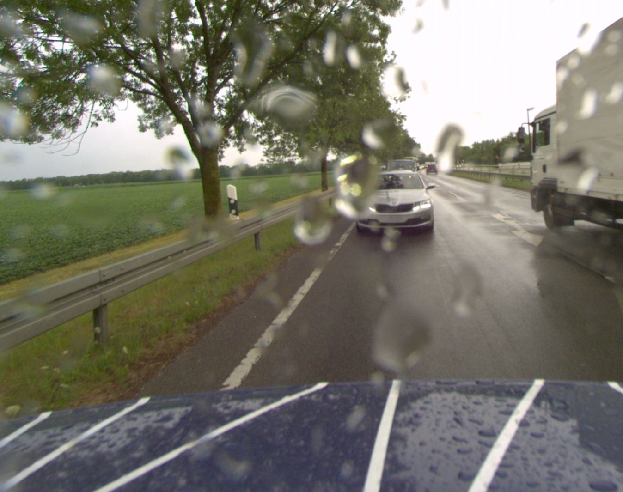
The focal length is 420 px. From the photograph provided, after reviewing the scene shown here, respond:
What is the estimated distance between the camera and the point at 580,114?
630cm

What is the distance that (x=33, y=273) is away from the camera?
1587cm

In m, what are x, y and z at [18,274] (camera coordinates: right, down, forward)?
(-8.71, 0.66, 15.52)

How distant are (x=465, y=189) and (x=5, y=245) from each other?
22447 millimetres

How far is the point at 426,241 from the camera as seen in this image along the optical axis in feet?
29.3

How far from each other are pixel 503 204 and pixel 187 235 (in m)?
13.6

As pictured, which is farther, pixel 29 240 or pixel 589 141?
pixel 29 240

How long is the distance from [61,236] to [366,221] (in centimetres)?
1902

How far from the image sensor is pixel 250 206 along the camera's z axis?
3358 centimetres

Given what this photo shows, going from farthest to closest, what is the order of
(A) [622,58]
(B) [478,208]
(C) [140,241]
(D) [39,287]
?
(C) [140,241]
(B) [478,208]
(D) [39,287]
(A) [622,58]

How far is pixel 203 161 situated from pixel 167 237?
27.2 ft

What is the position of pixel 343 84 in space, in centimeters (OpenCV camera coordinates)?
(131, -653, 1646)

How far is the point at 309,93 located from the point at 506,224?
9.83 metres

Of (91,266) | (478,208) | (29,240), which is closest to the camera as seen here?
(478,208)

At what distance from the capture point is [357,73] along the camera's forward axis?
1321cm

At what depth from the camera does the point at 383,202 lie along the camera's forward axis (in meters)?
9.03

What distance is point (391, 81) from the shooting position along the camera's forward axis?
35.1 meters

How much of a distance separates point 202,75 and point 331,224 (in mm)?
9347

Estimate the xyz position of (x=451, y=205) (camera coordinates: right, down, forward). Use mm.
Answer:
(5416, -1457, 15467)

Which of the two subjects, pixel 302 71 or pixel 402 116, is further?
pixel 402 116

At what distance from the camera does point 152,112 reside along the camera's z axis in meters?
16.5

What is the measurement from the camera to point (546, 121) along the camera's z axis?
7361mm
